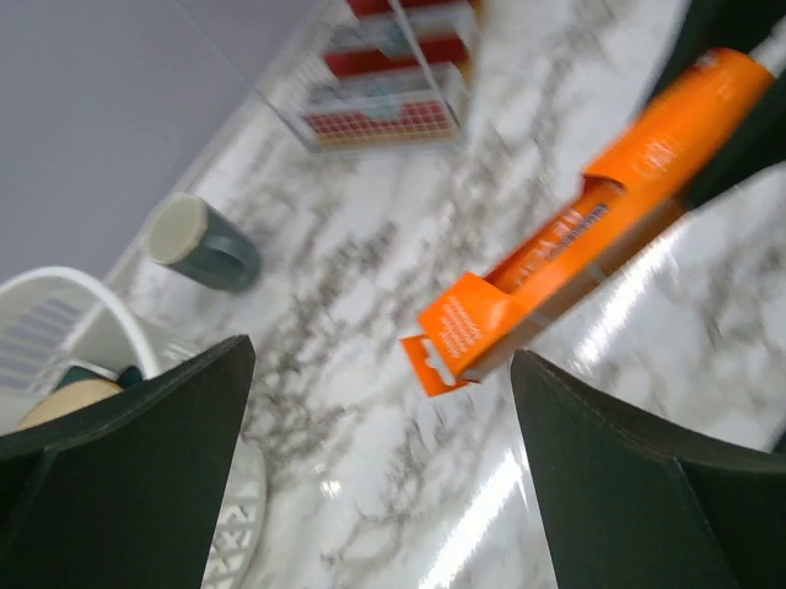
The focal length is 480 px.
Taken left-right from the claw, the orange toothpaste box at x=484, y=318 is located 4.4 cm right.
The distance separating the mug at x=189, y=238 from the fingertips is 41.9 cm.
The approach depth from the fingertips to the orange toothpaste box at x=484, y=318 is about 4.4 cm.
